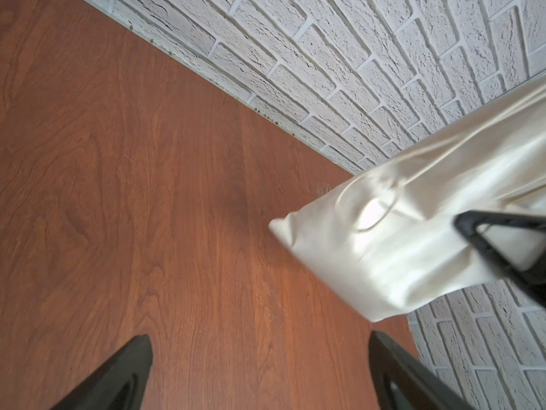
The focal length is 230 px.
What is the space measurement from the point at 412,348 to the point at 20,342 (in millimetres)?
812

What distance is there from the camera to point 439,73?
0.623m

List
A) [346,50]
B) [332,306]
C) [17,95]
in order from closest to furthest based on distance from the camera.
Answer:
[17,95]
[332,306]
[346,50]

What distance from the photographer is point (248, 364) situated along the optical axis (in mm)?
311

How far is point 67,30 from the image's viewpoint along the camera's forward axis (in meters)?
0.329

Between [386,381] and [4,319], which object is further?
[4,319]

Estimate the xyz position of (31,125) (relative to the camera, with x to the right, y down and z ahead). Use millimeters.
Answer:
(-277, -86, 251)

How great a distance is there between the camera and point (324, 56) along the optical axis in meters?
0.549

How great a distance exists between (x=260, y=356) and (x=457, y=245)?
277mm

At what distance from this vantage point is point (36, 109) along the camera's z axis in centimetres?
26.1

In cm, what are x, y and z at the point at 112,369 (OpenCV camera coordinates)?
(-5.1, 4.9, 6.8)

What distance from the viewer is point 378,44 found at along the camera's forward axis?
54.4 cm

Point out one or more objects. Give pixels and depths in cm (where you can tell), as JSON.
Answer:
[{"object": "cord", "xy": [399, 183]}, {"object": "soil bag", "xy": [400, 255], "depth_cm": 23.1}]

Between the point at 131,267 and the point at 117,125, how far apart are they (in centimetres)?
19.4

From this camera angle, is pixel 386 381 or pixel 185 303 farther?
pixel 185 303

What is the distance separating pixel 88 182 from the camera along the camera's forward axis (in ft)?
0.875

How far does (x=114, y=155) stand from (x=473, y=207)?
40.2 centimetres

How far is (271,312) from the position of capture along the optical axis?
0.373 metres
